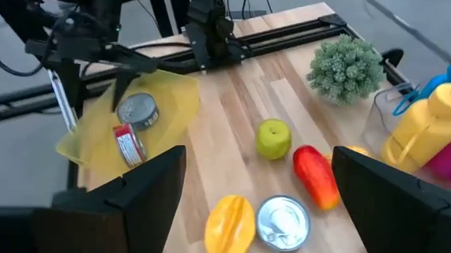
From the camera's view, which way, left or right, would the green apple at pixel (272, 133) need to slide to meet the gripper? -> left
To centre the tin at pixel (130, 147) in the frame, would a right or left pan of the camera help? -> left
